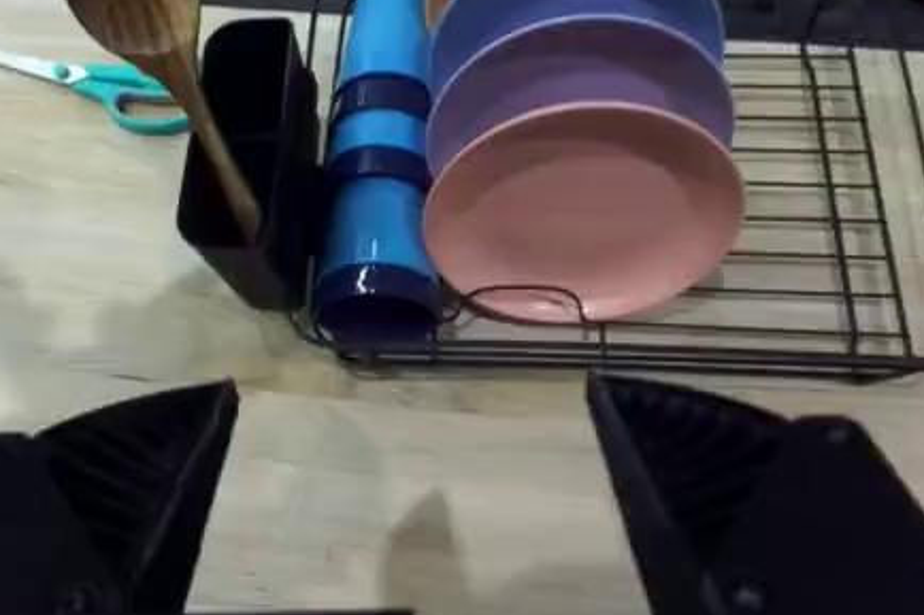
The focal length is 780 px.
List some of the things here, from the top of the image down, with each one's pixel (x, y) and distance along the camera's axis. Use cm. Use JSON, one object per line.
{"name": "purple plate", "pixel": [592, 58], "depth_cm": 42.3}
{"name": "black utensil holder", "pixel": [258, 88], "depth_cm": 50.7}
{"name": "blue cup", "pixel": [375, 141], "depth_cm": 47.5}
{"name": "pink plate", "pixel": [622, 207], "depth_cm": 44.4}
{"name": "blue cup", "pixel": [377, 281], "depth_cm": 44.0}

